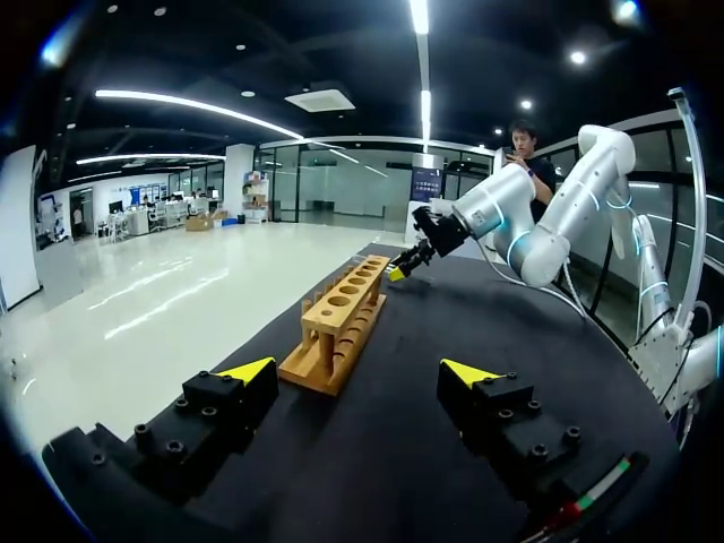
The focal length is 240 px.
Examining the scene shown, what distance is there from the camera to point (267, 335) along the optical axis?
31.1 cm

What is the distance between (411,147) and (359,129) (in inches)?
56.75

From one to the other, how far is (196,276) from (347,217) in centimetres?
396.7

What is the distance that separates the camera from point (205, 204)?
17.461 feet

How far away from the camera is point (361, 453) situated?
0.514 feet

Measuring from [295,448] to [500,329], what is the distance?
1.203 ft

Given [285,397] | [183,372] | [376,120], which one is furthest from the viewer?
[376,120]

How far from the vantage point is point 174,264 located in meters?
2.822

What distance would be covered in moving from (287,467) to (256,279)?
2.834 metres

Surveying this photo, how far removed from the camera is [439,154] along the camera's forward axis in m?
5.402

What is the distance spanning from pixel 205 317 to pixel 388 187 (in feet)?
16.862

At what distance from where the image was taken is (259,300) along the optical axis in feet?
7.238

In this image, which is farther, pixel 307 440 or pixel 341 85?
pixel 341 85

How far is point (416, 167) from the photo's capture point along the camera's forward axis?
4.868 meters

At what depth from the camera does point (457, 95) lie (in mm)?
2687

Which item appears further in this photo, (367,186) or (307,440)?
(367,186)

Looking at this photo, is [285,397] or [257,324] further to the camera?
[257,324]

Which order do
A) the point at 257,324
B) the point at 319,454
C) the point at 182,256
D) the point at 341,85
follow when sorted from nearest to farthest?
the point at 319,454 < the point at 257,324 < the point at 341,85 < the point at 182,256

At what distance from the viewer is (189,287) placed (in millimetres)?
2236

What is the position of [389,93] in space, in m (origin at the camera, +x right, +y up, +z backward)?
(0.355, 2.935, -2.994)

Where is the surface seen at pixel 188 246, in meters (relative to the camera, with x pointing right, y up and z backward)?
(-3.575, 0.598, -3.748)

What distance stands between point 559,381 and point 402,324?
0.873 ft

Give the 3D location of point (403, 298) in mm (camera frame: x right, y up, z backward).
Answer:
(73, -45, -484)
